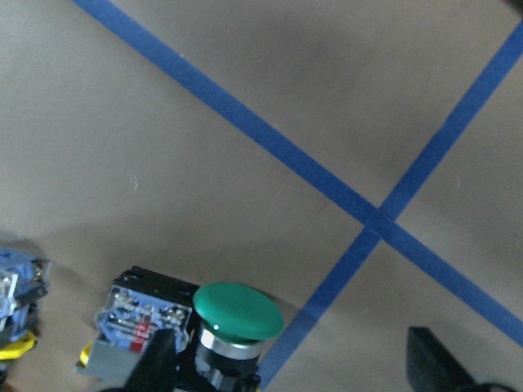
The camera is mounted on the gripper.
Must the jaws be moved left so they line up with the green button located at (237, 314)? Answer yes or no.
Yes

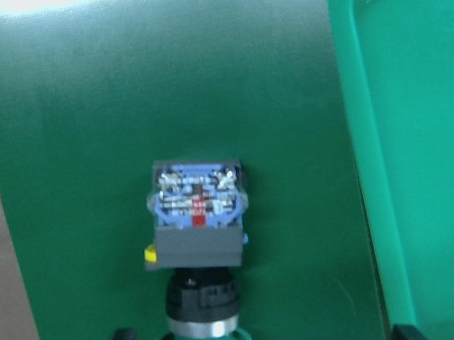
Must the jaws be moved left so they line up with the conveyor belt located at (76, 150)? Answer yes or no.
Yes

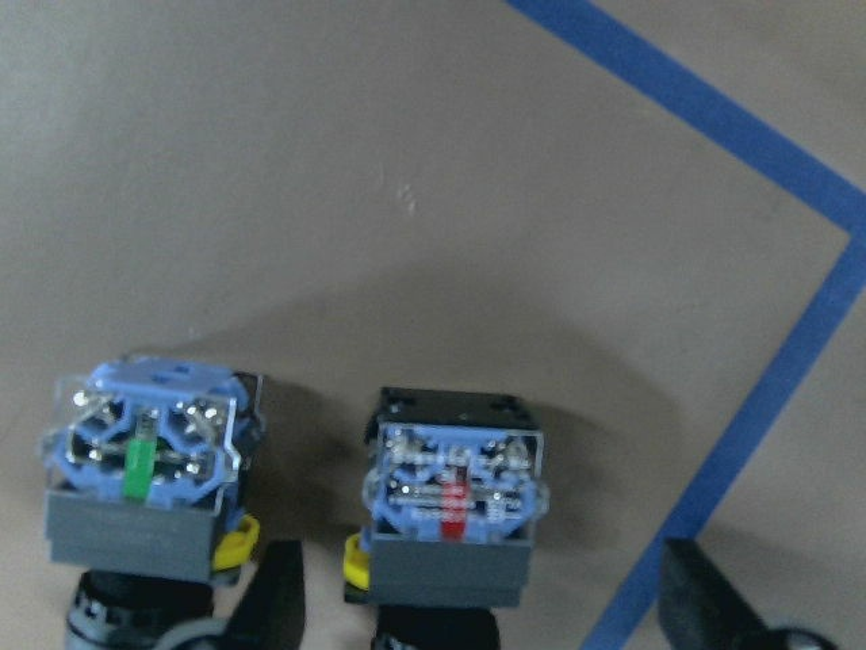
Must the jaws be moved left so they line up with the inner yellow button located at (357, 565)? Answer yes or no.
Yes

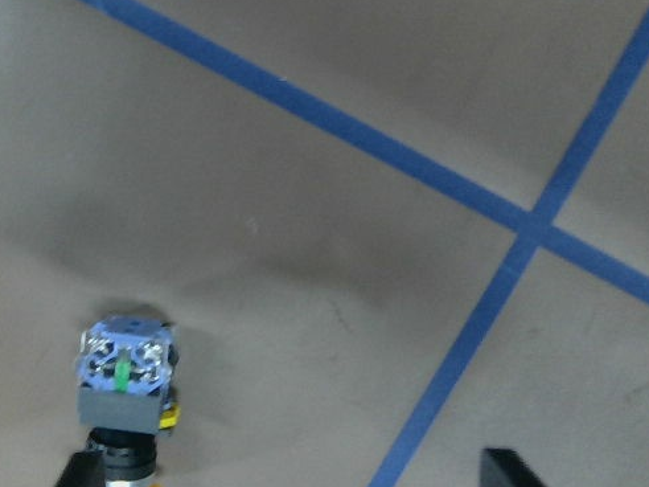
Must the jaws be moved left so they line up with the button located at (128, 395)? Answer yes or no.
Yes

